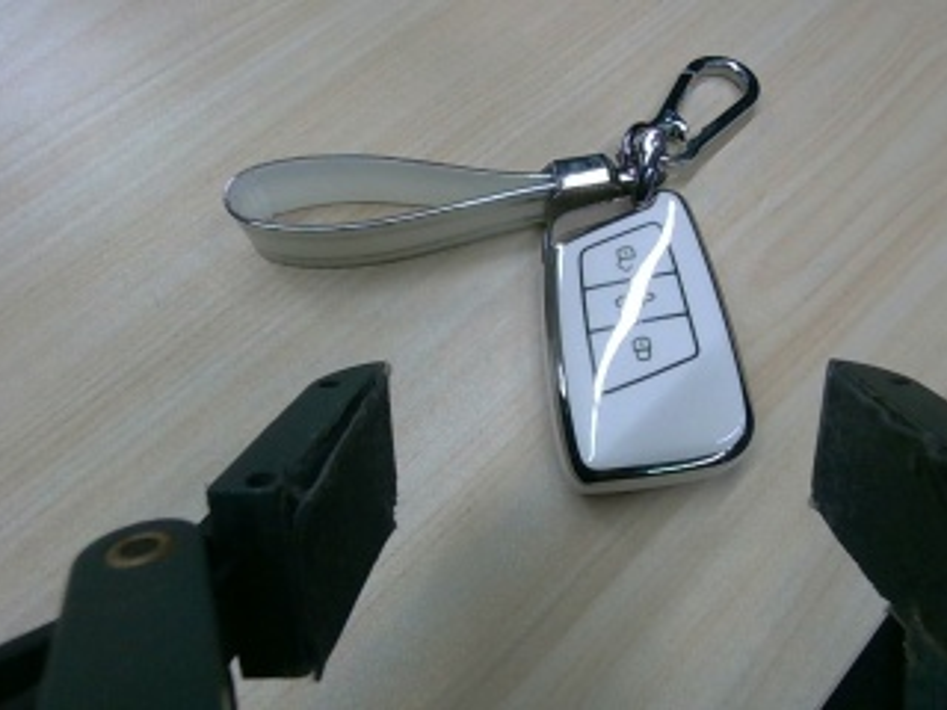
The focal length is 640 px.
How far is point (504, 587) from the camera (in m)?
0.127
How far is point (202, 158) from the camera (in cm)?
16.4
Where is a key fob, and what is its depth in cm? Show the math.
Position in the image: (655, 409)
Opposite edges: (605, 222), (670, 483)
Size in the image = √((670 − 605)² + (483 − 222)²) = 269 px
Actual size ≈ 5.8 cm
Distance = focal length × actual size / size in the image = 640 × 5.8 / 269 = 13.8 cm
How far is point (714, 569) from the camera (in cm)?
13.0
